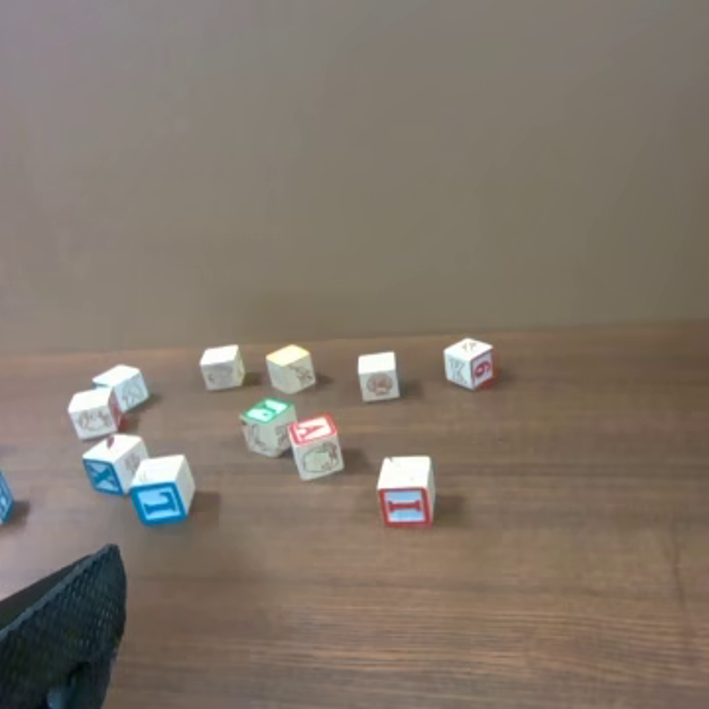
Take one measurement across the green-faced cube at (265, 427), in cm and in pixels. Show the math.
Real size ~ 4.0 cm
Edges: (259, 451), (273, 398)
Size in pixels = sqrt((273 - 259)**2 + (451 - 398)**2) = 55 px
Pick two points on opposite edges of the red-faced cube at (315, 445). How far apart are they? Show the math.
Real size ~ 3.9 cm
Edges: (309, 420), (323, 476)
Size in pixels = sqrt((323 - 309)**2 + (476 - 420)**2) = 58 px
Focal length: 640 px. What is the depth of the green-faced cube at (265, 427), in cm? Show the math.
Distance from the camera = focal length * real size / size in pixels = 640 * 4.0 / 55 = 46.5 cm
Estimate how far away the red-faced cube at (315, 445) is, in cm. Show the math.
Distance from the camera = focal length * real size / size in pixels = 640 * 3.9 / 58 = 43.0 cm
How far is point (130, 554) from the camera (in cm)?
38.8
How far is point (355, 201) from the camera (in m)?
0.591
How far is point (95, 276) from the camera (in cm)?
65.6
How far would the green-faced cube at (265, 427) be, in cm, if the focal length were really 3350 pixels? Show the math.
Distance from the camera = focal length * real size / size in pixels = 3350 * 4.0 / 55 = 243.6 cm
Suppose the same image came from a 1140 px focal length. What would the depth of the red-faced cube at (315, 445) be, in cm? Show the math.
Distance from the camera = focal length * real size / size in pixels = 1140 * 3.9 / 58 = 76.7 cm
